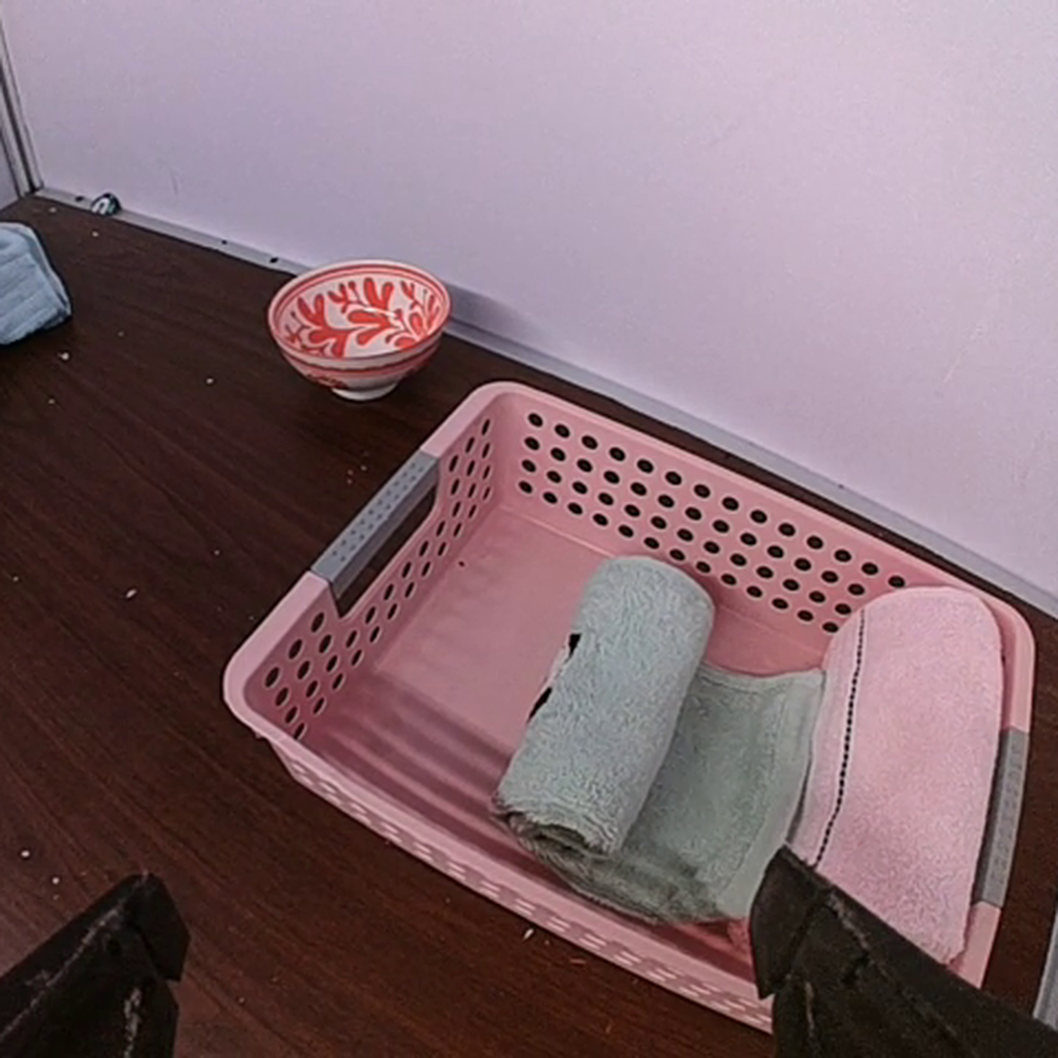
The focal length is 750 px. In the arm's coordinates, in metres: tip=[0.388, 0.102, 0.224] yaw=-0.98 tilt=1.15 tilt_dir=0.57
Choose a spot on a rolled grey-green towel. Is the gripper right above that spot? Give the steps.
Rolled grey-green towel: at (613, 706)
Where the gripper would land: (447, 1026)
Gap right in the image ~ 0.064 m
Gap up in the image ~ 0.116 m
Image right, in the arm's axes = (cos(yaw), sin(yaw)) = (cos(-0.98), sin(-0.98)) = (0.557, -0.830)
Image up, in the arm's axes = (-sin(yaw), cos(yaw)) = (0.830, 0.557)
Move = gap right * image right + gap up * image up = 0.064 * (0.557, -0.830) + 0.116 * (0.830, 0.557) = (0.132, 0.011) m
New position = tip + move = (0.388, 0.102) + (0.132, 0.011) = (0.520, 0.113) m
Length of the move = sqrt(0.132**2 + 0.011**2) = 0.132 m
Lined up (within 0.02 m)? 0.132 >= 0.02, so no
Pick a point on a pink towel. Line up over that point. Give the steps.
Pink towel: at (909, 739)
Where the gripper would land: (447, 1026)
Gap right in the image ~ 0.173 m
Gap up in the image ~ 0.080 m
Image right, in the arm's axes = (cos(yaw), sin(yaw)) = (cos(-0.98), sin(-0.98)) = (0.557, -0.830)
Image up, in the arm's axes = (-sin(yaw), cos(yaw)) = (0.830, 0.557)
Move = gap right * image right + gap up * image up = 0.173 * (0.557, -0.830) + 0.080 * (0.830, 0.557) = (0.163, -0.099) m
New position = tip + move = (0.388, 0.102) + (0.163, -0.099) = (0.551, 0.003) m
Length of the move = sqrt(0.163**2 + (-0.099)**2) = 0.191 m
Lined up to begin with (within 0.02 m)? 0.191 >= 0.02, so no
